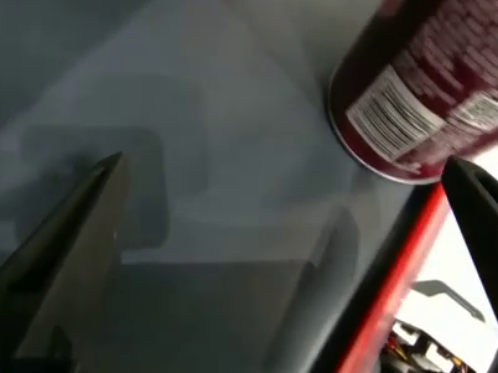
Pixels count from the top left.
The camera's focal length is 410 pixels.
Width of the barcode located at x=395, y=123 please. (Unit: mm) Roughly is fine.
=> 24
